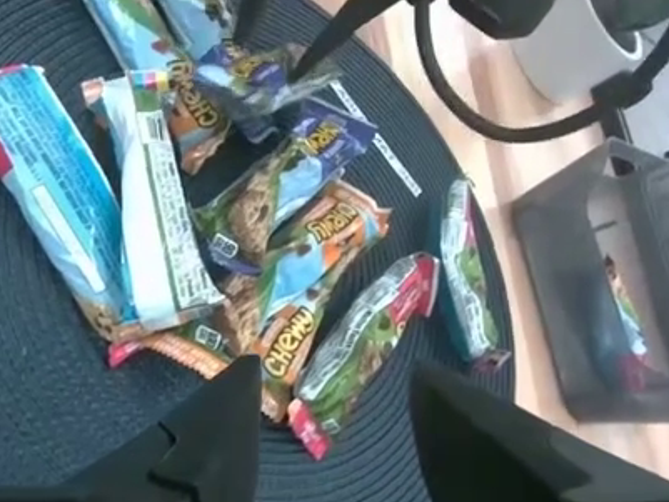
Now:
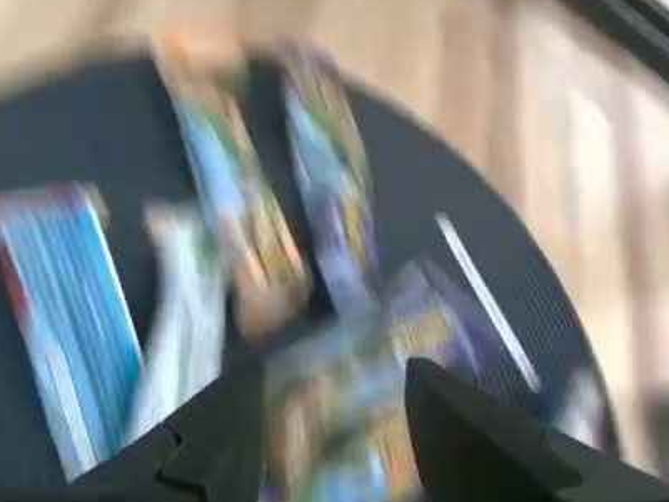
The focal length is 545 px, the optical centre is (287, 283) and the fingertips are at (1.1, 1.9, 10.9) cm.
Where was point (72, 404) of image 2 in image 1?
[74, 244]
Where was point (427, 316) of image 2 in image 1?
[321, 127]
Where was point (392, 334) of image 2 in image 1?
[298, 146]
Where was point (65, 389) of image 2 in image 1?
[64, 232]
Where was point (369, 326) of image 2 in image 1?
[283, 147]
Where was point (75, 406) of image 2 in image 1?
[77, 243]
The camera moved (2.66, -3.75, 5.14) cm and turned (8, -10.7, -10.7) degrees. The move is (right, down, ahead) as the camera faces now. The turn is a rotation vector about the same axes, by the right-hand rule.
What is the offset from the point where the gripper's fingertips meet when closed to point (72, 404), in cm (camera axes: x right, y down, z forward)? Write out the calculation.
Same point in image 1: (74, 244)
Lens distortion: small
Without the rotation = (74, 244) rotated by (-8, 10.7, 10.7) degrees = (188, 292)
Parallax in x = 188 - 72 = 116 px
Pixels from centre = 188 - 287 = -99 px
Depth = (focal length · move right - pixels from centre · move ahead) / parallax = (545 · 2.66 - (-99) · 5.14) / 116 = (1449.7 - (-508.86)) / 116 = 1958.56 / 116 = 16.9 cm
Right of the camera = (x - centre x) · depth / focal length = (72 - 287) · 16.9 / 545 = -6.7 cm
Down from the camera = (y - centre y) · depth / focal length = (404 - 283) · 16.9 / 545 = 3.8 cm
From the fingertips = (right, down, depth) - fingertips = (-6.7, 3.8, 16.9) - (1.1, 1.9, 10.9) = (-7.8, 1.9, 6.0) cm
Between the fingers? no
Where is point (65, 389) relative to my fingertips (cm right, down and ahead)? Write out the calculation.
Same point in image 1: (64, 232)
Lens distortion: small
Without the rotation = (64, 232) rotated by (-8, 10.7, 10.7) degrees = (182, 280)
Parallax in x = 182 - 65 = 117 px
Pixels from centre = 182 - 287 = -105 px
Depth = (focal length · move right - pixels from centre · move ahead) / parallax = (545 · 2.66 - (-105) · 5.14) / 117 = (1449.7 - (-539.7)) / 117 = 1989.4 / 117 = 17.0 cm
Right of the camera = (x - centre x) · depth / focal length = (65 - 287) · 17.0 / 545 = -6.9 cm
Down from the camera = (y - centre y) · depth / focal length = (389 - 283) · 17.0 / 545 = 3.3 cm
From the fingertips = (right, down, depth) - fingertips = (-6.9, 3.3, 17.0) - (1.1, 1.9, 10.9) = (-8.0, 1.4, 6.1) cm
Between the fingers? no
